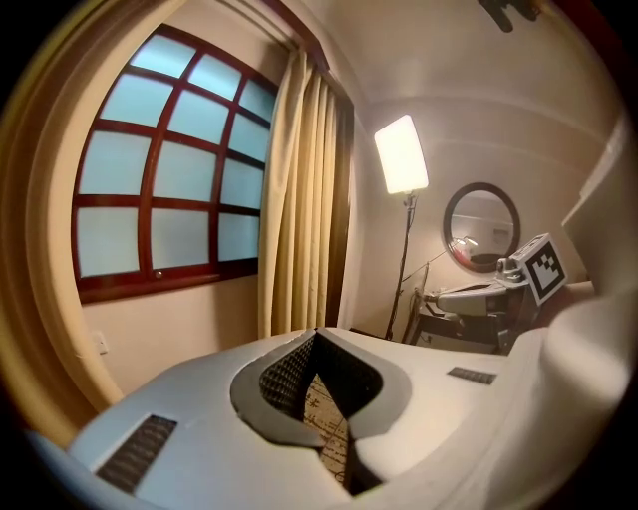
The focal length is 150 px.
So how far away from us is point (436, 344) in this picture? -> 1089 millimeters.
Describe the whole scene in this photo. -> The photo shows a room through a wide, curved lens, with a pale gripper body and its dark-lined opening in the foreground. Behind it are a window with dark red frames and frosted panes, a cream curtain, and a lit panel on a stand. On the right, a round dark-framed mirror hangs on the wall near some pale equipment with a black-and-white square marker.
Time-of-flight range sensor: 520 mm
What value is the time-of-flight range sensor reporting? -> The time-of-flight range sensor is reporting 520 mm.
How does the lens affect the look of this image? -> The wide lens bends straight lines and leaves dark, rounded corners around the picture.
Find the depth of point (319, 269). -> 955 millimeters.
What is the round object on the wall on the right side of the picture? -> It is a round mirror with a dark frame.
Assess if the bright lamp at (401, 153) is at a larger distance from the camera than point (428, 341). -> No.
